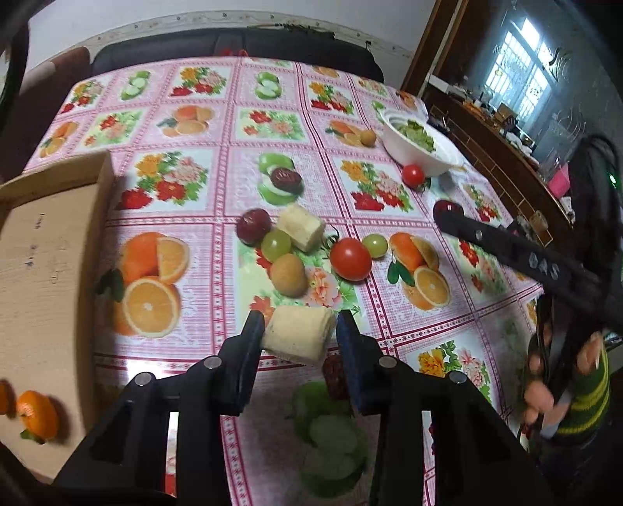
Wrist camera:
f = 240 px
If the robot picked up the banana chunk at (x=298, y=338), which way would it have to carry it in the image to reach the tomato at (x=350, y=258), down or up?
A: up B: down

A

At a 90 mm opening, is the tomato at (x=350, y=258) too wide for the gripper fingers?
A: Yes B: No

B

